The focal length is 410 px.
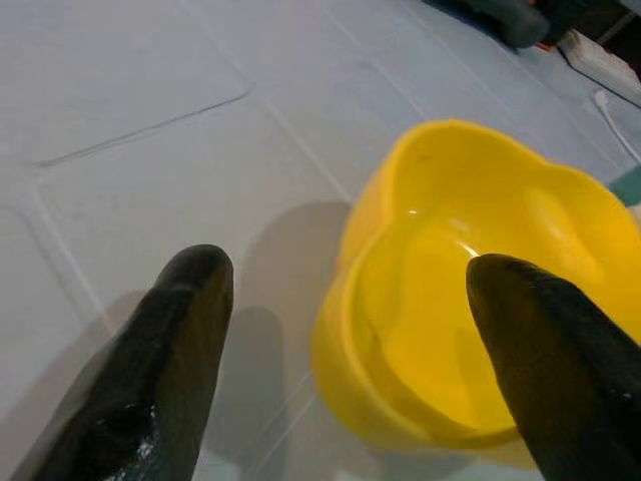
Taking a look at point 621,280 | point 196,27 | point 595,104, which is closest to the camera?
point 621,280

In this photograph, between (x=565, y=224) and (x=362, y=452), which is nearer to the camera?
(x=362, y=452)

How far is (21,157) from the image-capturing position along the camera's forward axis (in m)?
0.13

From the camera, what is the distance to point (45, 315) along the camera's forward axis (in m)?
0.11

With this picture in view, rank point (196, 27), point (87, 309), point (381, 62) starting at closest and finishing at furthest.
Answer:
point (87, 309), point (196, 27), point (381, 62)

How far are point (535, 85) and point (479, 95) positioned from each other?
11.4cm

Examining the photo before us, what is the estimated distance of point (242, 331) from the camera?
12.8 cm

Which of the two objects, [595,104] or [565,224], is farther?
[595,104]

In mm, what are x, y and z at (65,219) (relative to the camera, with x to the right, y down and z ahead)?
(-78, -6, 124)

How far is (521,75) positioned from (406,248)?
1.016 ft

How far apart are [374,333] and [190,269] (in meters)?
0.07

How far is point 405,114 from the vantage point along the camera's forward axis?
24.3 cm

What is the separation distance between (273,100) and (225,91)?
0.077 feet

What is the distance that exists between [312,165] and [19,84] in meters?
0.11

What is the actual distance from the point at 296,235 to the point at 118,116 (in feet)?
0.26

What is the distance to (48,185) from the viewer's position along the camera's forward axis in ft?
0.42

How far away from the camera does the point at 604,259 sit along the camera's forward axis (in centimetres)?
15.4

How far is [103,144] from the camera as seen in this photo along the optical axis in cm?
14.4

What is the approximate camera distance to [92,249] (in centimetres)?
12.2

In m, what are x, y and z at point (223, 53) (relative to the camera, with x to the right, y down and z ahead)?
(-0.049, -0.091, 0.199)

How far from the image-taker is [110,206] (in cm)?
13.2

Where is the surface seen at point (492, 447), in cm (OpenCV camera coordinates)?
(3.6, 4.5, 8.8)

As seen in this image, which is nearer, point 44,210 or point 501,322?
point 501,322
